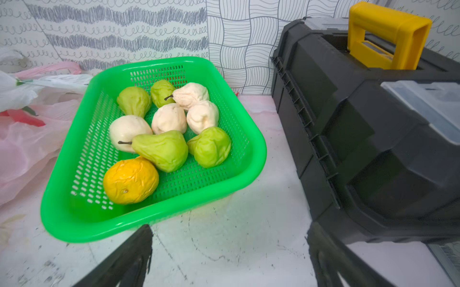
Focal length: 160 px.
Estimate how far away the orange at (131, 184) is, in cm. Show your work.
True span ≈ 6.0 cm
Edge pixels: (125, 160), (136, 202)
Span in pixels = √((136 - 125)² + (202 - 160)²) = 43 px
Depth = focal length × true span / span in pixels = 160 × 6.0 / 43 = 22.3 cm
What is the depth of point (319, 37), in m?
0.275
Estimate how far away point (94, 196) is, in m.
0.212
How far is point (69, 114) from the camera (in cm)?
32.0
